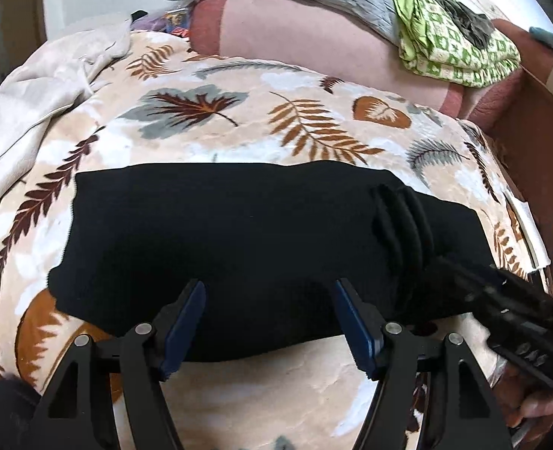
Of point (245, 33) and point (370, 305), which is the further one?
point (245, 33)

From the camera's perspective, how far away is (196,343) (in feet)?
0.378

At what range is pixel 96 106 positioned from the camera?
0.722 feet

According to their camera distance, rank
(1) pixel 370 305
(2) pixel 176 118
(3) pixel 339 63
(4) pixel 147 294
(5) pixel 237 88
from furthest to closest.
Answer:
(3) pixel 339 63
(5) pixel 237 88
(2) pixel 176 118
(4) pixel 147 294
(1) pixel 370 305

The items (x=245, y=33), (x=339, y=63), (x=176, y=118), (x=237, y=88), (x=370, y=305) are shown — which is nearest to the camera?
(x=370, y=305)

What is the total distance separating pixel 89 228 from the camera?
4.81 inches

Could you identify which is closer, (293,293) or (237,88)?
(293,293)

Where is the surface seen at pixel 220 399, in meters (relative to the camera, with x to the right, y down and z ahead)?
(-0.033, 0.106, 0.108)

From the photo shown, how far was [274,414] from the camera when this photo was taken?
0.355 ft

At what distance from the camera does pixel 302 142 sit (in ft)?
0.839

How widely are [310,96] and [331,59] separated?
8.89 inches

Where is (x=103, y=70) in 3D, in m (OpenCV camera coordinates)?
(-0.373, -0.336, 0.309)

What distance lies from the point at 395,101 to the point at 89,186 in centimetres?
57.2

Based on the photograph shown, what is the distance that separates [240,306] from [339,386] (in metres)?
0.089

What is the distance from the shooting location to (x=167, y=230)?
0.434ft

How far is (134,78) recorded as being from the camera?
290 mm

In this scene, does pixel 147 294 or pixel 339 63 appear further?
pixel 339 63

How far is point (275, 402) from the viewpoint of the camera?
113mm

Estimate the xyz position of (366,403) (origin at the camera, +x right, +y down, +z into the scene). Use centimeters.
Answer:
(6.5, 12.6, 11.8)

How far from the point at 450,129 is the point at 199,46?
65.5 centimetres

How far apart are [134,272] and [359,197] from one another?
0.175 metres

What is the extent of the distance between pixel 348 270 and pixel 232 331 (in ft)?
0.283

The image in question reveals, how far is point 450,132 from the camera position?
40.4 cm
